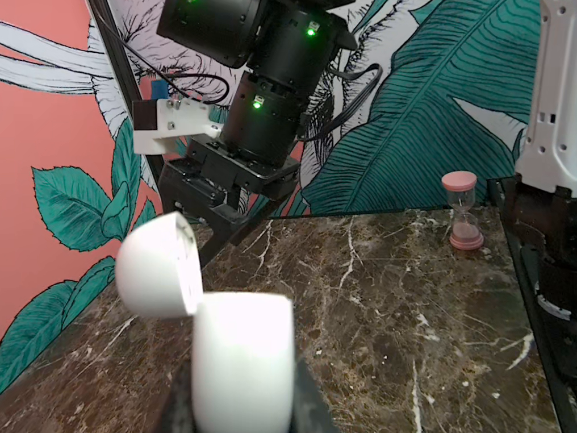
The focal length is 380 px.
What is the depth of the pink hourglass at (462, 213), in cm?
53.7
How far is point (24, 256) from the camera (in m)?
0.70
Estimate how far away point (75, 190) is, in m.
0.81
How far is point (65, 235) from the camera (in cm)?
77.3
